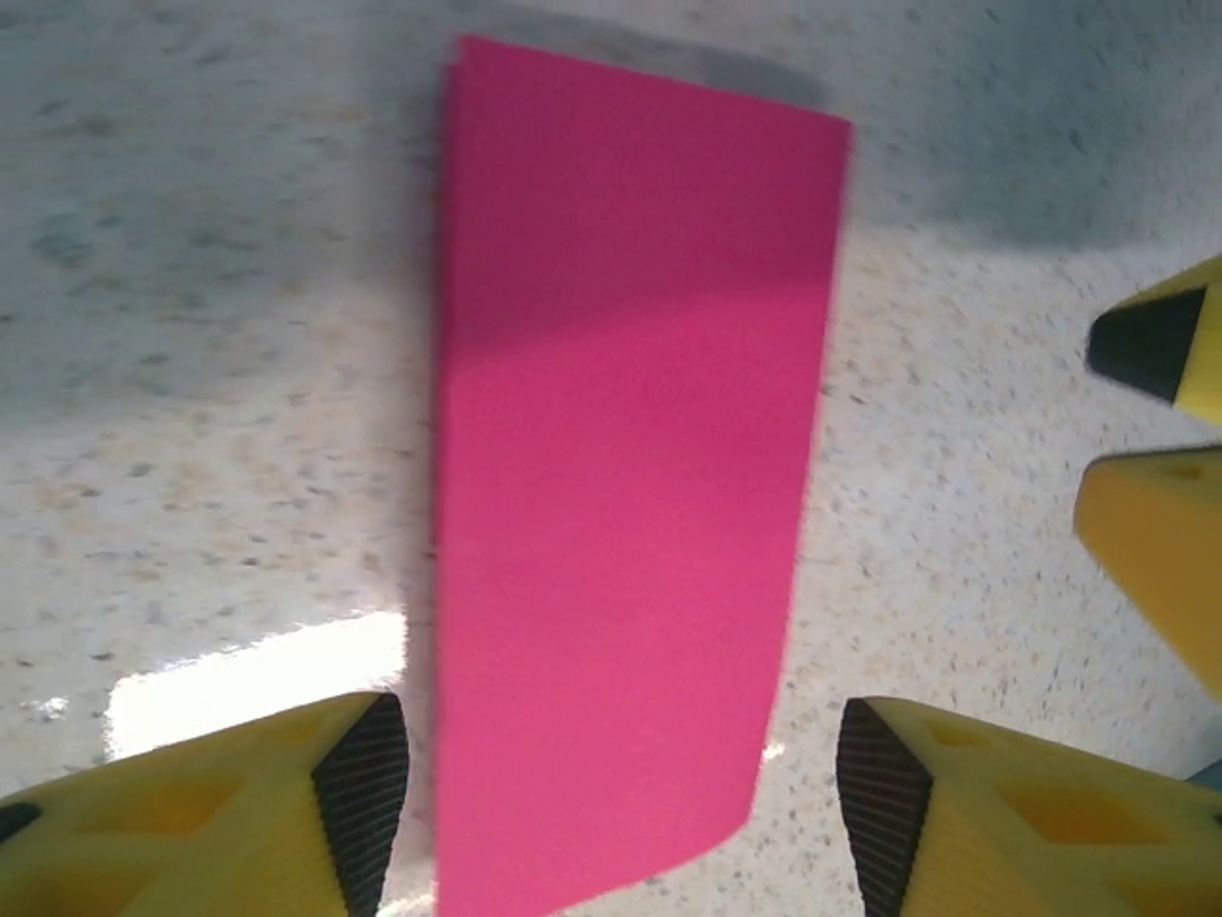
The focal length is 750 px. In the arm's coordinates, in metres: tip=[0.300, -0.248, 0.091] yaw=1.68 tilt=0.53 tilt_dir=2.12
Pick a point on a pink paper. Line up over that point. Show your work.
Pink paper: at (638, 224)
Where the gripper would land: (468, 550)
Offset right in the picture ≈ 0.038 m
Offset up in the picture ≈ 0.064 m
Picture right, in the arm's axes = (cos(yaw), sin(yaw)) = (cos(1.68), sin(1.68)) = (-0.109, 0.994)
Picture up, in the arm's axes = (-sin(yaw), cos(yaw)) = (-0.994, -0.109)
Move = offset right × picture right + offset up × picture up = 0.038 × (-0.109, 0.994) + 0.064 × (-0.994, -0.109) = (-0.068, 0.031) m
New position = tip + move = (0.300, -0.248) + (-0.068, 0.031) = (0.232, -0.217) m
Distance to move = √((-0.068)² + 0.031²) = 0.075 m
Lined up to begin with (within 0.02 m)? 0.075 ≥ 0.02, so no
